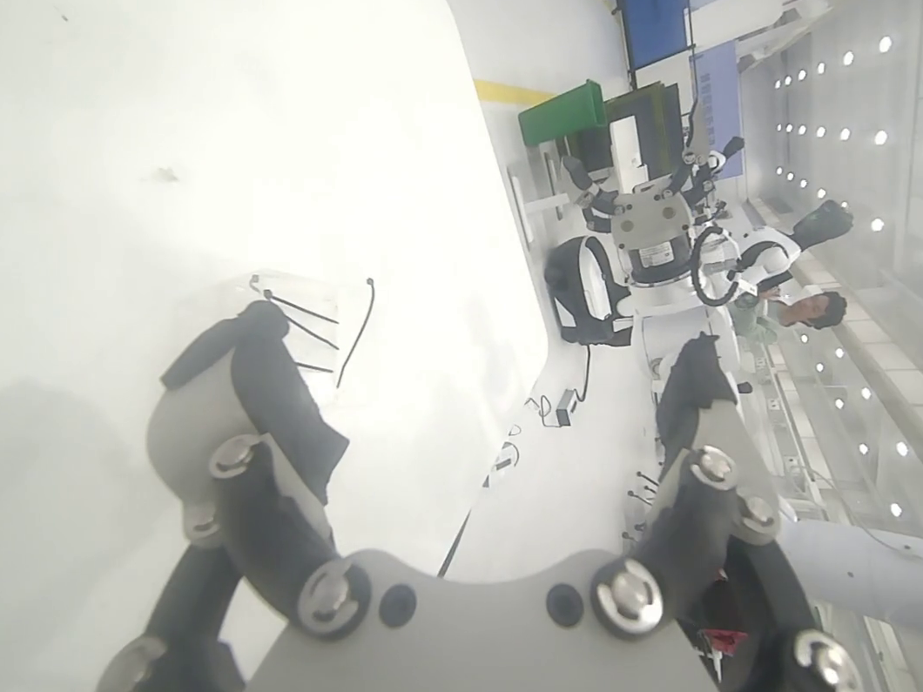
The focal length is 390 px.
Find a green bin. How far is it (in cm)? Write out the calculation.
Position in the image: (580, 110)
Edges: (519, 125), (602, 101)
Apparent size = √((602 − 519)² + (125 − 101)²) = 86 px
True size ≈ 50.9 cm
Depth = focal length × true size ÷ apparent size = 390 × 50.9 ÷ 86 = 230.8 cm
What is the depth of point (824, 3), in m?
5.63
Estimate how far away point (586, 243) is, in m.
2.44
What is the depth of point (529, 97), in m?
2.70
